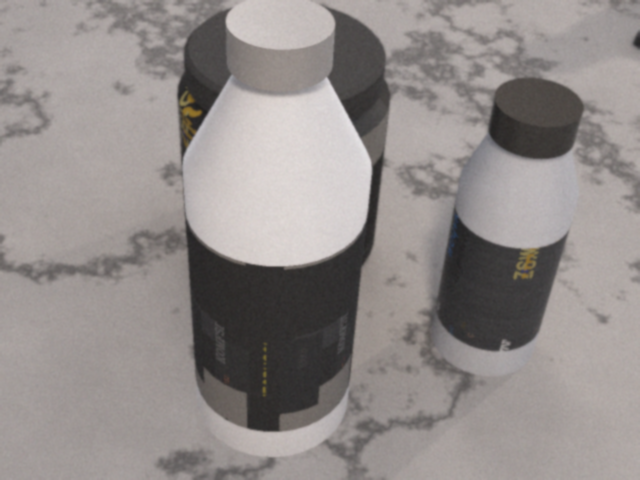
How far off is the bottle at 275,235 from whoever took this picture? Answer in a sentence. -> The camera is 273 mm from the bottle at 275,235.
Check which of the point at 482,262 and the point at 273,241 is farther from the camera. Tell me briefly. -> Probably the point at 482,262.
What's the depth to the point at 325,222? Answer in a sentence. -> I'd say 275 mm.
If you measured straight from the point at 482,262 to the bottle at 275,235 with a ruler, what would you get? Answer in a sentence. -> It comes to 100 mm.
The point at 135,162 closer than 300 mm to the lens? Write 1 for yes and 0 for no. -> 0
